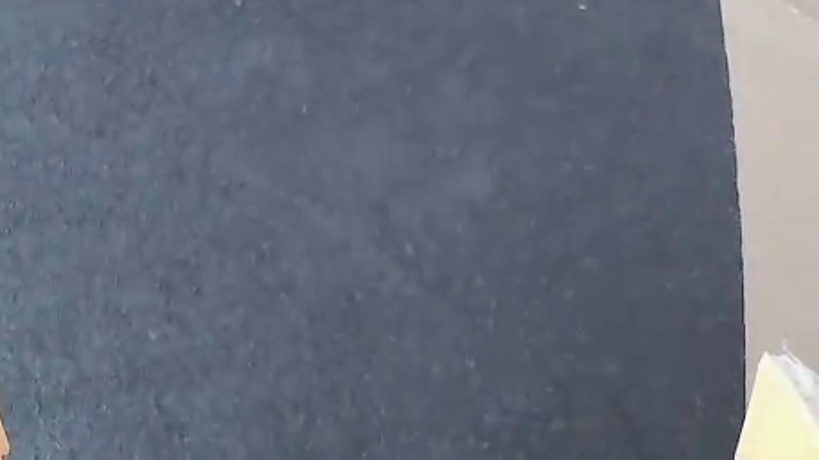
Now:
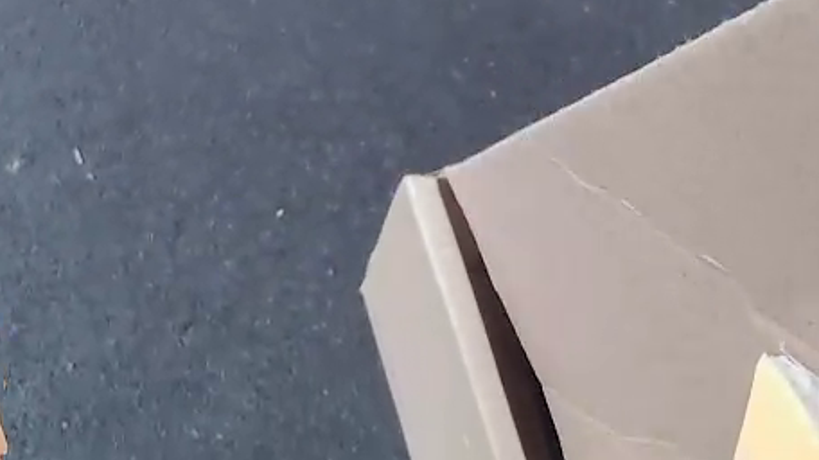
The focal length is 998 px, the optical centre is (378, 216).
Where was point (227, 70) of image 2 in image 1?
[462, 389]
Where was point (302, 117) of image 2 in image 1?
[540, 446]
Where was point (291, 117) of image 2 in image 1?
[529, 446]
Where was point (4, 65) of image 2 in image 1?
[212, 360]
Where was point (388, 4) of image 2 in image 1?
[632, 316]
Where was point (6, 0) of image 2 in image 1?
[212, 280]
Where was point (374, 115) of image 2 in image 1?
[613, 445]
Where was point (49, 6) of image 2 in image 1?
[263, 293]
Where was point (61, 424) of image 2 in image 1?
out of view
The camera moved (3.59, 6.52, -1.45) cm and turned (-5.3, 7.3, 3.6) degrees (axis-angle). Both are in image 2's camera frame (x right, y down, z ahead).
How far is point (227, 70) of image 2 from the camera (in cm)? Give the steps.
Match in image 1: (462, 389)
Lens distortion: small
With the camera's turn undone = (462, 389) rotated by (5.3, -7.3, -3.6) degrees = (342, 293)
Shift in y = 293 - 70 = 223 px
Pixels from centre = 293 - 216 = 77 px
Depth = (focal length · move down - pixels from centre · move ahead) / shift = (998 · 6.52 - 77 · (-1.45)) / 223 = (6506.96 - (-111.65)) / 223 = 6618.61 / 223 = 29.7 cm
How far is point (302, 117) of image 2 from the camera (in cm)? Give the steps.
Match in image 1: (540, 446)
Lens distortion: too large to triangulate
Depth by eye ≈ 28.8 cm
